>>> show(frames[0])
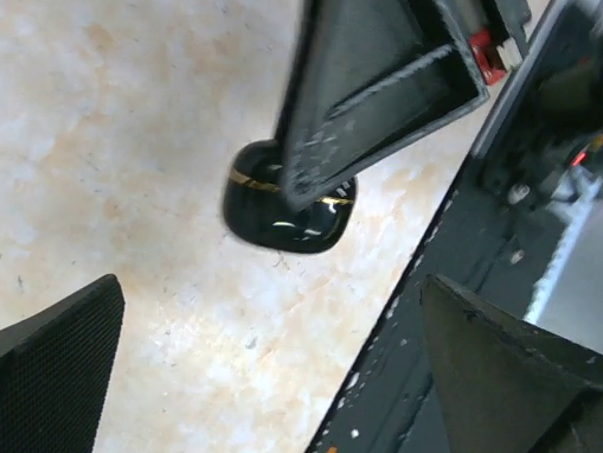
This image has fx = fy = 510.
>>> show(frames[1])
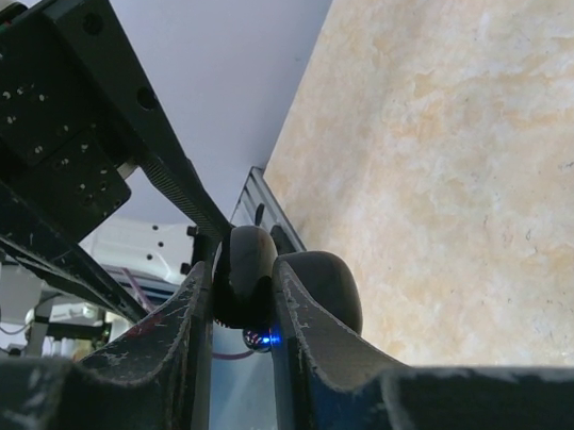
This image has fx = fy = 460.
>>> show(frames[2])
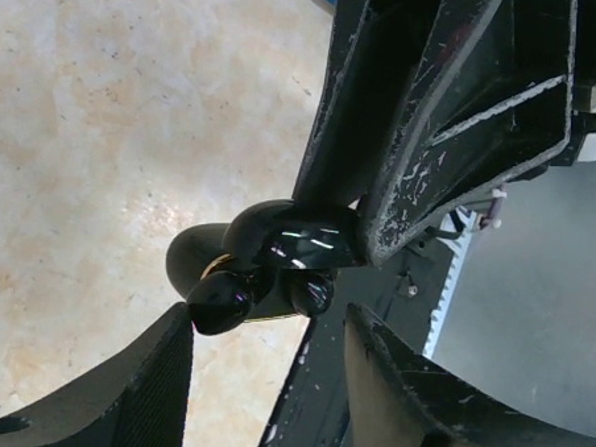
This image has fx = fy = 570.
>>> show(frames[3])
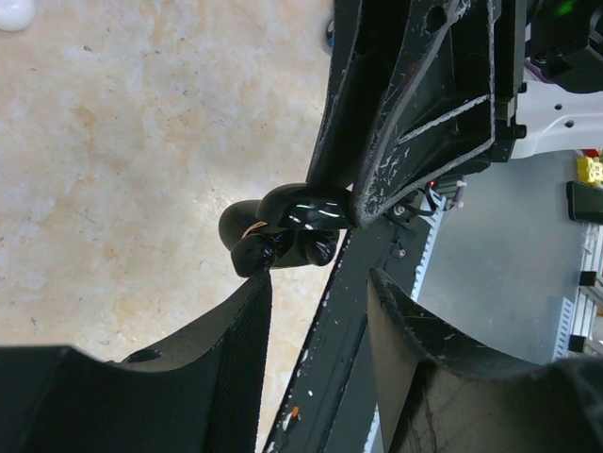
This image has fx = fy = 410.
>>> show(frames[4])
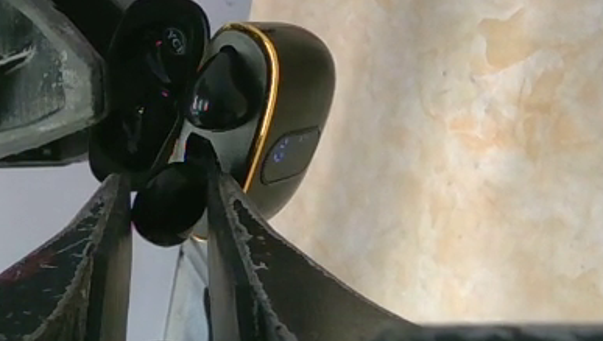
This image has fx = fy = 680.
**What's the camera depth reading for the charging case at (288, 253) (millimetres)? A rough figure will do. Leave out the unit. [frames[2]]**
148

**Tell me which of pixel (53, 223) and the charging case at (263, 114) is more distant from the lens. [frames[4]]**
pixel (53, 223)

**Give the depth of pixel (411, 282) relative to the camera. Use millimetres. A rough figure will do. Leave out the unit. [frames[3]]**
507

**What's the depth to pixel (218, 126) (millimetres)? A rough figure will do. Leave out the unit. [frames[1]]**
822

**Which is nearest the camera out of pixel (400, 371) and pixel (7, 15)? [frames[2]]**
pixel (400, 371)

